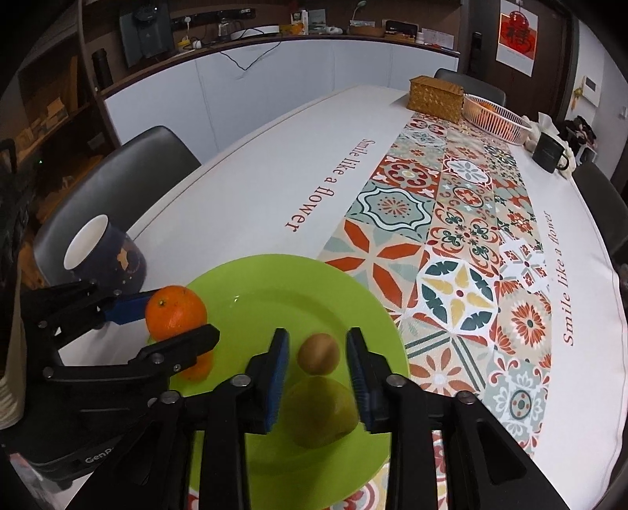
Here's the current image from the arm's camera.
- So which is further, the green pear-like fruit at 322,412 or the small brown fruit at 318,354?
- Farther: the small brown fruit
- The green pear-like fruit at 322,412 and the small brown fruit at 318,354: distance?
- They're about 4 cm apart.
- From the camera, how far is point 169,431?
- That's 5 cm.
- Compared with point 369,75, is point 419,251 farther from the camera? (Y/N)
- N.
